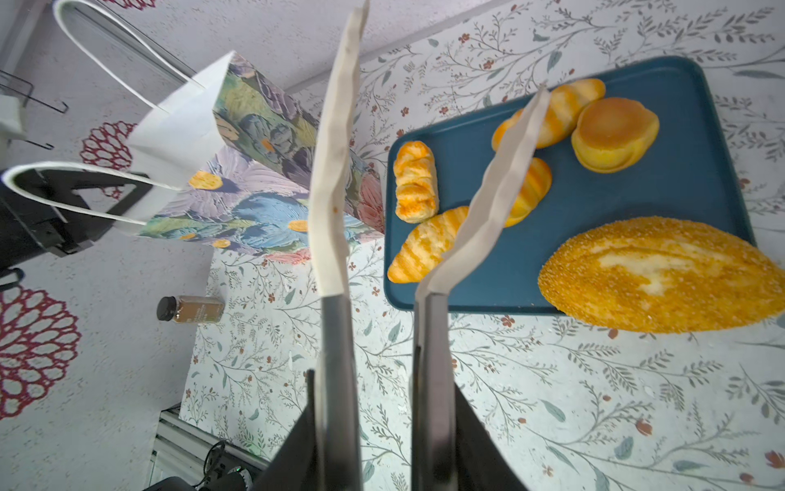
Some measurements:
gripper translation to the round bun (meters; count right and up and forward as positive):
[0.227, 0.052, 0.224]
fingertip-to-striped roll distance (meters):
0.323
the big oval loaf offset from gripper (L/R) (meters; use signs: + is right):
0.230
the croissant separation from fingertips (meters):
0.265
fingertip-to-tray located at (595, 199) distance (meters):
0.337
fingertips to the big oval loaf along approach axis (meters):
0.126
